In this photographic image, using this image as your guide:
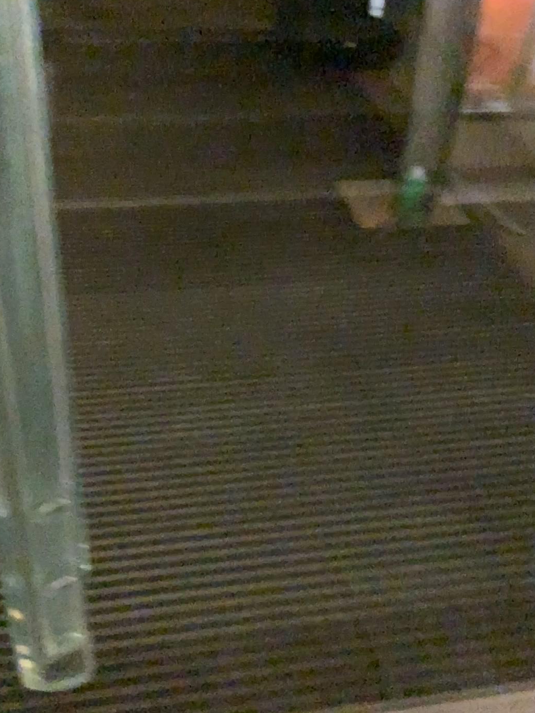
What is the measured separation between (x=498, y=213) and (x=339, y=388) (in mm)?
1268

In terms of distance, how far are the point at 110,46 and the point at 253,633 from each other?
13.0 feet

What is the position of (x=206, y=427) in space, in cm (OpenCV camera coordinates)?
(-15, 17, 203)

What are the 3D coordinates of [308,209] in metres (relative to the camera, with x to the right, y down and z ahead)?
(0.15, -0.54, 3.09)

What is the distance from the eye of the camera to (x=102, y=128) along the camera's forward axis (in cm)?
362

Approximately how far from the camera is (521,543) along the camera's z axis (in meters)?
1.79

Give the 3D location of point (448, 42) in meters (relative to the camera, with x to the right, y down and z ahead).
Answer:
(0.57, -0.99, 2.73)

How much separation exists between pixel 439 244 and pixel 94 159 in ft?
4.62

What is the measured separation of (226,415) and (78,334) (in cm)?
54

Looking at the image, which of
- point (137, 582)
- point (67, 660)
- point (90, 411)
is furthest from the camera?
point (90, 411)

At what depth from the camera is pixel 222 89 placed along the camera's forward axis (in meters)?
4.14

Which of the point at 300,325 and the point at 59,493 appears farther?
the point at 300,325

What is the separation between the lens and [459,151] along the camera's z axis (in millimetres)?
3620

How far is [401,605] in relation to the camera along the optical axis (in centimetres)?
163

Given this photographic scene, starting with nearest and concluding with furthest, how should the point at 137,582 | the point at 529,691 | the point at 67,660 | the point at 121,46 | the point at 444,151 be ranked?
the point at 67,660, the point at 529,691, the point at 137,582, the point at 444,151, the point at 121,46

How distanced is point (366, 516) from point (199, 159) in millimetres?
2012

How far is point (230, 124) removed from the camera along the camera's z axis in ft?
12.3

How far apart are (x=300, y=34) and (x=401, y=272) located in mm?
2056

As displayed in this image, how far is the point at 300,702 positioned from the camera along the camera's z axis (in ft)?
4.67

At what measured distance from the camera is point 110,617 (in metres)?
1.57

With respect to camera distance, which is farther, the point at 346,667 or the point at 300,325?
the point at 300,325

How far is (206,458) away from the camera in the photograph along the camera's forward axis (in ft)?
6.37

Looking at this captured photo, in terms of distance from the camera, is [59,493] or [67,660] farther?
[67,660]
